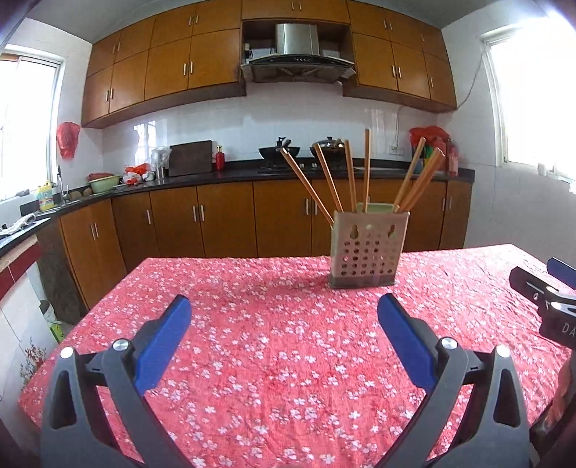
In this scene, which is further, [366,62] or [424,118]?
[424,118]

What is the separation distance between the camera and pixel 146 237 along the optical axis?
4.765 feet

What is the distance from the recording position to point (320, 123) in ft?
6.014

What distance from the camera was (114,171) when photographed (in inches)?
69.95

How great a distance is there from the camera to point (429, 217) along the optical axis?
5.157 feet

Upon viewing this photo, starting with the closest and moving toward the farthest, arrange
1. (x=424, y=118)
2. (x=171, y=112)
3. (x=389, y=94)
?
(x=389, y=94), (x=171, y=112), (x=424, y=118)

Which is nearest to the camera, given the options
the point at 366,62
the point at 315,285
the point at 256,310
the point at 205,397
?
the point at 205,397

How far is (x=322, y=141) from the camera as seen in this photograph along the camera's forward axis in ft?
5.224

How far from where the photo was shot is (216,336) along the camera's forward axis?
0.906 feet

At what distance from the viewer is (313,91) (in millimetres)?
1740

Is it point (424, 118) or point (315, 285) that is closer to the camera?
point (315, 285)

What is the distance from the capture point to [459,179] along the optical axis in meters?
1.488

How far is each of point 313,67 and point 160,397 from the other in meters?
1.909

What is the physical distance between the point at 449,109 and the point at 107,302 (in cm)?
268.3

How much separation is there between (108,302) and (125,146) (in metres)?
2.168

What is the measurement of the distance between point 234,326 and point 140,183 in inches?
74.56

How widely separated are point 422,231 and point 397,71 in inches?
54.12

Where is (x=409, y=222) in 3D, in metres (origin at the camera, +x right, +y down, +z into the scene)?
(0.947, -0.093, 1.576)

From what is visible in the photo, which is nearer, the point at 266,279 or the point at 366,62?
the point at 266,279

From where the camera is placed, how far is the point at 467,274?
39.3 centimetres

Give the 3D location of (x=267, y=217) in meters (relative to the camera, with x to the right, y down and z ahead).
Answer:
(-0.137, -0.108, 1.485)

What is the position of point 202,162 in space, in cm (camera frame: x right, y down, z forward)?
(-73.6, -61.7, 179.5)

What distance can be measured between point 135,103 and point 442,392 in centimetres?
212.1
